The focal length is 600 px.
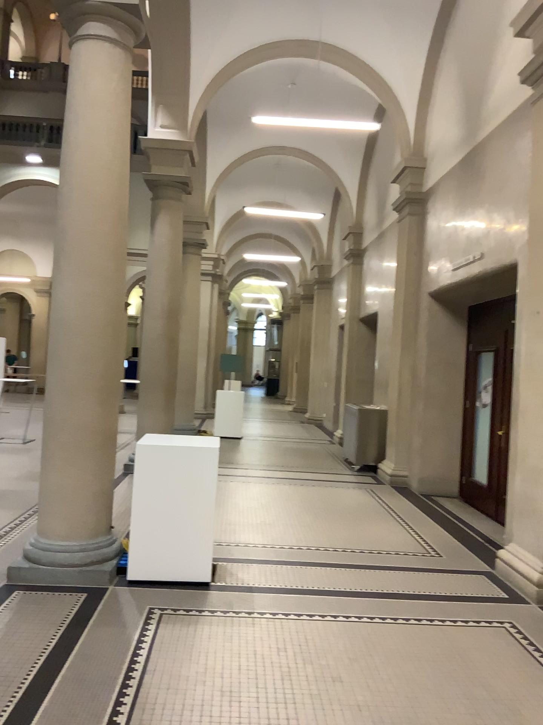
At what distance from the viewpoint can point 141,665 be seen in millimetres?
3156

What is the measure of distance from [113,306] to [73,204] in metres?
0.79

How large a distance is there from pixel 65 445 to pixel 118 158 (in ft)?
6.94

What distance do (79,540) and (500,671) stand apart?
2899 millimetres

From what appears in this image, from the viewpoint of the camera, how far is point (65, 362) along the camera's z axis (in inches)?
170

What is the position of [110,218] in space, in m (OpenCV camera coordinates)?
(-1.18, -1.01, 4.45)

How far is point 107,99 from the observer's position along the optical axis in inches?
173

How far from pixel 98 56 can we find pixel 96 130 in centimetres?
52

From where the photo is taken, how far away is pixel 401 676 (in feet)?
10.5

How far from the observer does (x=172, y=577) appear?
4.32 metres

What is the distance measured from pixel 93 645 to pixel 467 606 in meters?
2.52

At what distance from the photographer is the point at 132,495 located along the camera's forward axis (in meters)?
4.37

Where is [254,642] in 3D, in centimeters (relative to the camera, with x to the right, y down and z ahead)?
(-9, 166, 348)

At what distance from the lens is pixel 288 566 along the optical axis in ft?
15.6

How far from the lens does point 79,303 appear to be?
4.38 meters

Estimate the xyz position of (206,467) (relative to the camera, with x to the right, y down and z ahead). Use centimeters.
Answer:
(-46, 82, 438)

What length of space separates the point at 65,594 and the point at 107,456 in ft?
3.28

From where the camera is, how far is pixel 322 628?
372 centimetres
